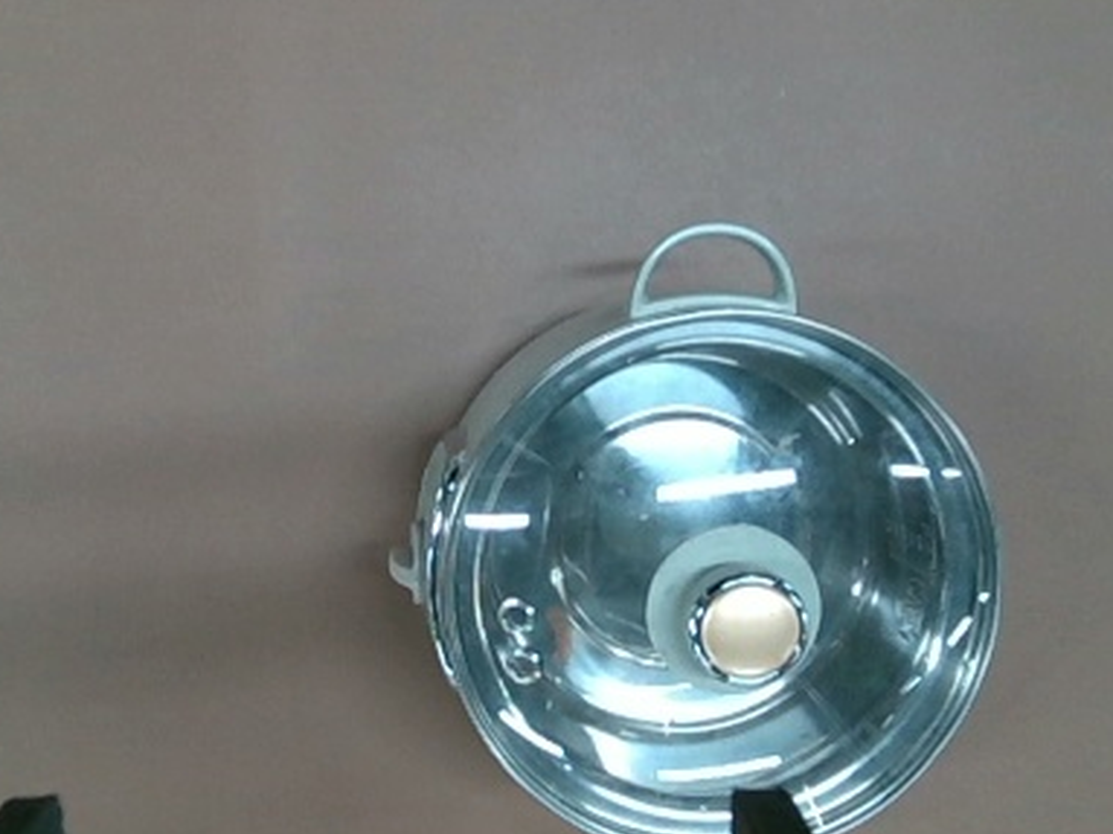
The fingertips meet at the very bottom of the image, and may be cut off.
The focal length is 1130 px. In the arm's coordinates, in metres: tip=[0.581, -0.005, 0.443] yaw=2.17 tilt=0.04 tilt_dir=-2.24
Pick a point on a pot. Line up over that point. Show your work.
Pot: at (716, 573)
Going straight down, the gripper lands at: (453, 487)
Error right in the picture ≈ 0.101 m
Error up in the picture ≈ -0.027 m
Picture right, in the arm's axes = (cos(yaw), sin(yaw)) = (cos(2.17), sin(2.17)) = (-0.564, 0.826)
Picture up, in the arm's axes = (-sin(yaw), cos(yaw)) = (-0.826, -0.564)
Move = error right * picture right + error up * picture up = 0.101 * (-0.564, 0.826) + (-0.027) * (-0.826, -0.564) = (-0.035, 0.099) m
Target = tip + move = (0.581, -0.005) + (-0.035, 0.099) = (0.546, 0.094) m
Distance to move = sqrt((-0.035)^2 + 0.099^2) = 0.105 m
Lined up before moving (within 0.02 m)? 0.105 >= 0.02, so no
